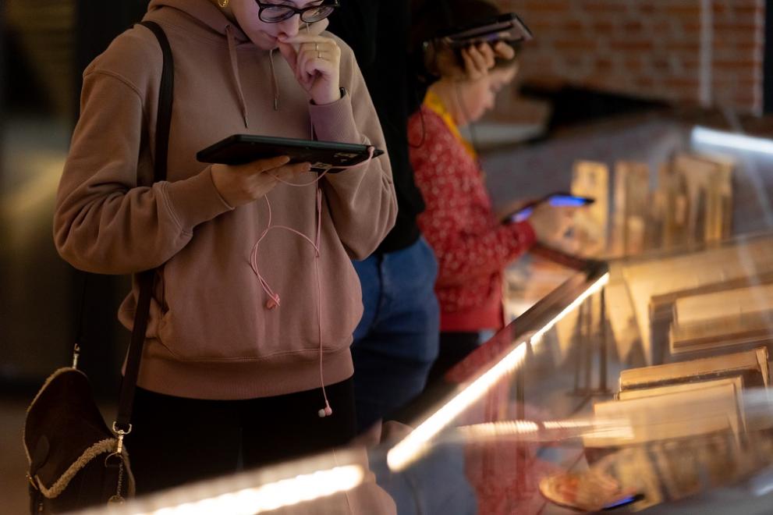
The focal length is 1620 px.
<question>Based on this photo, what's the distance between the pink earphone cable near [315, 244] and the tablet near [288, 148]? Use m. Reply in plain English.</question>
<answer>The Euclidean distance from the pink earphone cable near [315, 244] to the tablet near [288, 148] measures 0.28 meters.</answer>
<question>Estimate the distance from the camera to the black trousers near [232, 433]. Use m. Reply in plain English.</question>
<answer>The black trousers near [232, 433] appear at a camera distance of 2.57 meters.</answer>
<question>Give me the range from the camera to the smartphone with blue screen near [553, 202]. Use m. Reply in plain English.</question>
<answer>Along the camera's viewing axis, the smartphone with blue screen near [553, 202] is 3.83 meters out.</answer>
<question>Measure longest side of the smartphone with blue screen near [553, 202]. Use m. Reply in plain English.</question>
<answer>The length of the smartphone with blue screen near [553, 202] is about 0.22 meters.</answer>
